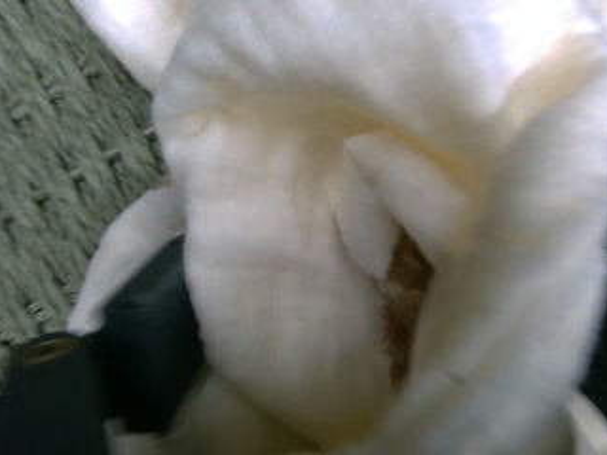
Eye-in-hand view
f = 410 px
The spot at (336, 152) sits 8 cm from the camera.
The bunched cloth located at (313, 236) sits 8 cm from the camera.
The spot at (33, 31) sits 12 cm from the camera.
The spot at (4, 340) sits 12 cm from the camera.
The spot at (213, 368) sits 8 cm from the camera.
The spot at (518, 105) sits 7 cm from the camera.
